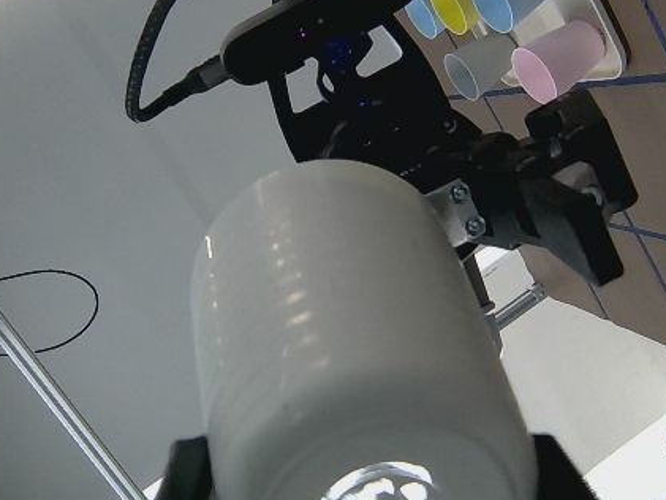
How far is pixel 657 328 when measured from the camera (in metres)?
1.201

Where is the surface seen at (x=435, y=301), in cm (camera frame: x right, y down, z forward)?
(1.9, 0.9, 13.8)

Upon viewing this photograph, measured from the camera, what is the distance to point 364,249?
0.145 meters

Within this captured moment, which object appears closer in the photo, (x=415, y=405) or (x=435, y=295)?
(x=415, y=405)

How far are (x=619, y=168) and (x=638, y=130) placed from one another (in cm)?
75.3

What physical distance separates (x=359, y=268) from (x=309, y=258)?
11 mm

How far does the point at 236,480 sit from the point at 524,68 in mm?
821

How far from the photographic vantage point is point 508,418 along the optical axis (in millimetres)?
126

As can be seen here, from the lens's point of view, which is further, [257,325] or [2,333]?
[2,333]

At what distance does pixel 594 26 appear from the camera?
0.837m

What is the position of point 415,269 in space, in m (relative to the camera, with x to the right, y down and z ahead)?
(0.016, 0.004, 0.143)

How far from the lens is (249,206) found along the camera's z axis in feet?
0.550

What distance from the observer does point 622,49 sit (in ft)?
2.688

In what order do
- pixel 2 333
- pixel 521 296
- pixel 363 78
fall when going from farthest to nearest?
1. pixel 521 296
2. pixel 2 333
3. pixel 363 78

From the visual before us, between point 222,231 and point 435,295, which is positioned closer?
point 435,295

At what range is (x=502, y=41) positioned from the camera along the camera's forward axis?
102.6cm

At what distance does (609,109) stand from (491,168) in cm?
76.2

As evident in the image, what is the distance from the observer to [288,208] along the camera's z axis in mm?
159

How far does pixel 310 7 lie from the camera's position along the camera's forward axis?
0.289 metres

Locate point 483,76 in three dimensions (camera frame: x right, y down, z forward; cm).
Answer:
(20.9, -24.2, 102.0)

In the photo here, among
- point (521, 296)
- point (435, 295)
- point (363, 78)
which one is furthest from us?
point (521, 296)

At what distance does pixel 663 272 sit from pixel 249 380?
1.058m
